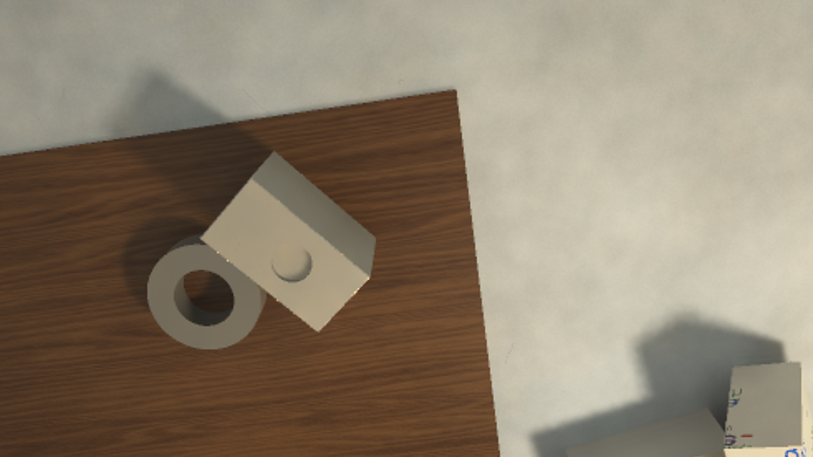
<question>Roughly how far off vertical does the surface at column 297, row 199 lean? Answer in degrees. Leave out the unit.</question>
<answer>0</answer>
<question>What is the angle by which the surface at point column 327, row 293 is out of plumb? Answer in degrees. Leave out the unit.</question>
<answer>90</answer>
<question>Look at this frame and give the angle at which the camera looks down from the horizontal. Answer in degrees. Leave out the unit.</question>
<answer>74</answer>
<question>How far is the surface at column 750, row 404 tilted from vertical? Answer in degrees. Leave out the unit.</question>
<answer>0</answer>
